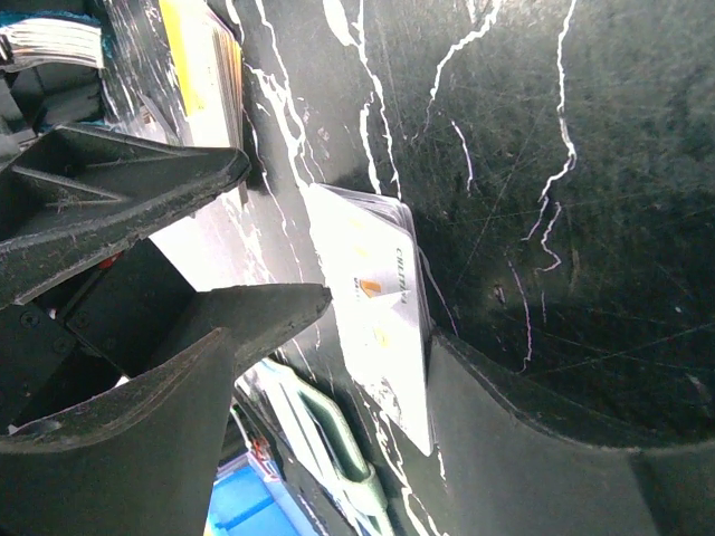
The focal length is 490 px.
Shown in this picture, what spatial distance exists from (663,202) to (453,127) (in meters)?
0.046

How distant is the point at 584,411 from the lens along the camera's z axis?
0.086 m

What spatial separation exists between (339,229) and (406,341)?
4.2cm

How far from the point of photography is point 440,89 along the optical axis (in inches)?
4.20

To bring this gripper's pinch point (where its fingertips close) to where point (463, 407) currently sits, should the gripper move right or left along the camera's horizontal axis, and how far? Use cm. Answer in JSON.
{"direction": "right", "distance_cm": 3.2}

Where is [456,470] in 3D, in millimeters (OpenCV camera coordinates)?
(24, 49, 118)

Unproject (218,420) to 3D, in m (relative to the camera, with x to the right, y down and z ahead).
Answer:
(-0.036, 0.040, 0.124)

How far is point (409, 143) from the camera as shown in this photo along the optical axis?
0.123m

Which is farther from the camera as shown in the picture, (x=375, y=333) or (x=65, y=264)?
(x=375, y=333)

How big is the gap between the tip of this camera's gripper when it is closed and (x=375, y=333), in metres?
0.024

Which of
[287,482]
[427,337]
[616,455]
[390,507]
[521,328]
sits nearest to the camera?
[616,455]

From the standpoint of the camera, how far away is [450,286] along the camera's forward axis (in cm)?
13.4

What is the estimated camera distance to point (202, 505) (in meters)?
0.111

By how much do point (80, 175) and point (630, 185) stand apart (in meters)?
0.167

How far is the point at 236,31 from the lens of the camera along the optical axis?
0.181 meters

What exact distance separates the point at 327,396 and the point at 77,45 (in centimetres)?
33.2

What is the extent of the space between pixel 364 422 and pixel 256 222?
0.389ft

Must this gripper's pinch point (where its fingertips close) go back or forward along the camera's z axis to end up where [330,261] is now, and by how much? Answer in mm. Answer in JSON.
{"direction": "forward", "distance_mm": 28}

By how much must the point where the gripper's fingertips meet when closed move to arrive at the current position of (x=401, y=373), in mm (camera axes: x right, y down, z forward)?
(23, 15, 14)

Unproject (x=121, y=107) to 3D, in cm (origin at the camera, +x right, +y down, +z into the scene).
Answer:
(-24.0, -16.2, 48.0)

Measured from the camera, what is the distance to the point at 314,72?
0.482ft

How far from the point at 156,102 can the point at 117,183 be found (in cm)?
21.0

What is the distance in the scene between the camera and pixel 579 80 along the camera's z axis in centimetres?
8.0

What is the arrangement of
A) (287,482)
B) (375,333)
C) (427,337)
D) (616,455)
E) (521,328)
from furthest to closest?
(287,482)
(375,333)
(427,337)
(521,328)
(616,455)

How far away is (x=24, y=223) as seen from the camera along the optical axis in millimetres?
155

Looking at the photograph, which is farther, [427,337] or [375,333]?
[375,333]

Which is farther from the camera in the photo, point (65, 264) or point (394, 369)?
point (394, 369)
